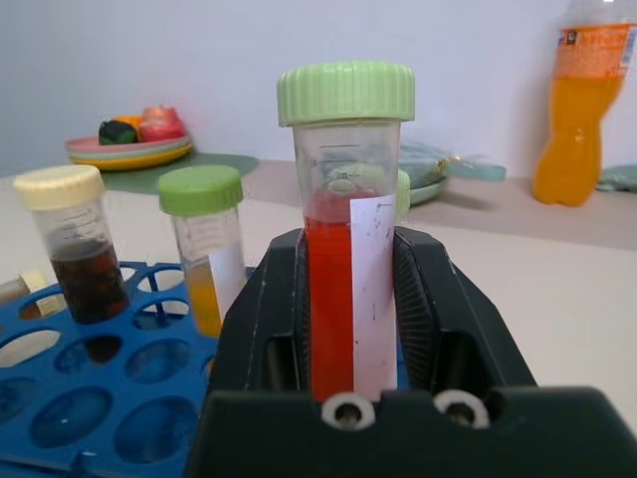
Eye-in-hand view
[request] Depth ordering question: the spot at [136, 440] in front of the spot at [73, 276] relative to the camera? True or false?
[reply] True.
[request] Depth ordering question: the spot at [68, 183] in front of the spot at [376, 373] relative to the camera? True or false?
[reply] False.
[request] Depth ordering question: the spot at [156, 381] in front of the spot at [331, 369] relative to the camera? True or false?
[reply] False.
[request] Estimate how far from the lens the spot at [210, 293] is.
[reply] About 16.7 cm.
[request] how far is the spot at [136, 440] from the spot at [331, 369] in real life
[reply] About 8.1 cm.
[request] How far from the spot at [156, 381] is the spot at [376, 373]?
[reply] About 10.5 cm.
